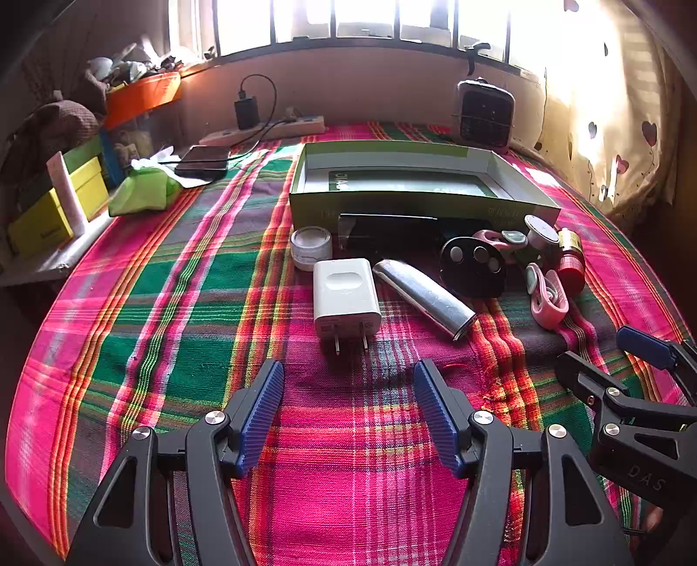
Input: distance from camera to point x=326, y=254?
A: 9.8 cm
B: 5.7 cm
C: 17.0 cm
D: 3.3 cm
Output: C
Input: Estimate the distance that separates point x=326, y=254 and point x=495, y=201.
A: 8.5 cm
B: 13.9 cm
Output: B
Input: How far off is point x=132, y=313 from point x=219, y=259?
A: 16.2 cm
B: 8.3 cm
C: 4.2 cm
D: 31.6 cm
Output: B
